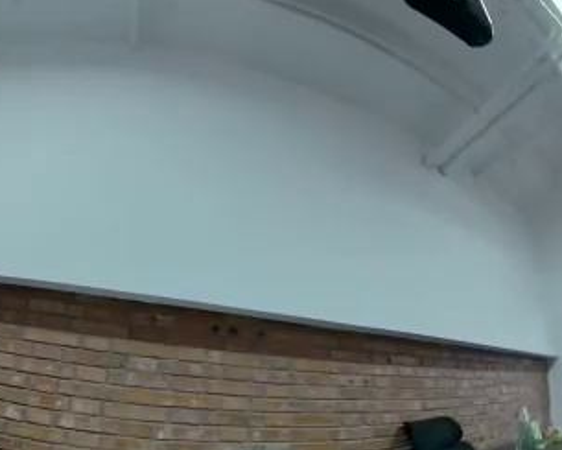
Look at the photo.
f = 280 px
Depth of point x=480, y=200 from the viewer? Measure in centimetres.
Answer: about 231.3 centimetres
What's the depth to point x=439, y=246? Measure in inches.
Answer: about 64.7 inches
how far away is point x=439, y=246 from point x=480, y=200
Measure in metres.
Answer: about 1.086 metres
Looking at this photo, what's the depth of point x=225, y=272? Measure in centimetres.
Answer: about 97.6 centimetres
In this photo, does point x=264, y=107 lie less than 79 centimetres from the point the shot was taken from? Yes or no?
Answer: no
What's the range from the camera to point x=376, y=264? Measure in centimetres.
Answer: about 131.5 centimetres
